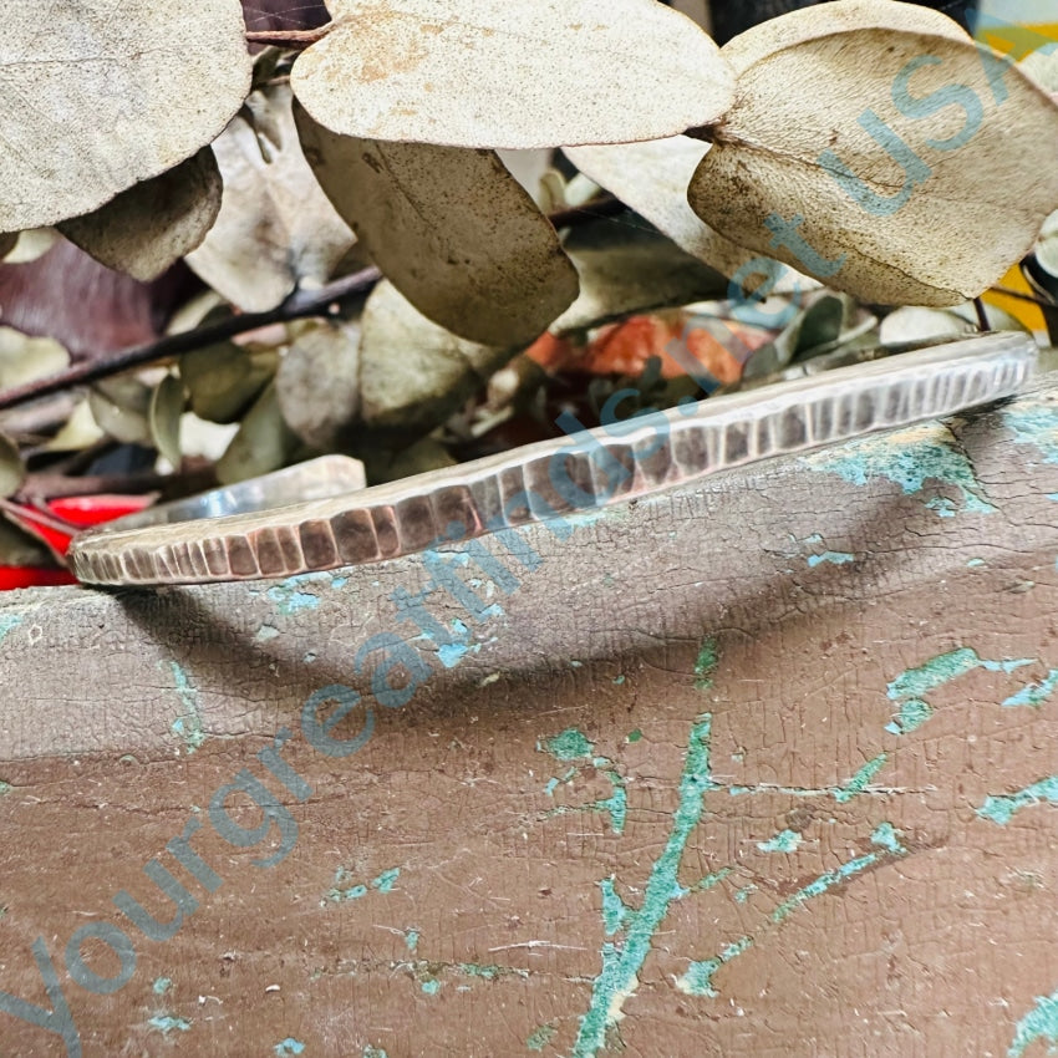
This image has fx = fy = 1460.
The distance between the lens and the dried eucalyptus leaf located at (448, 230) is 10.9 cm.
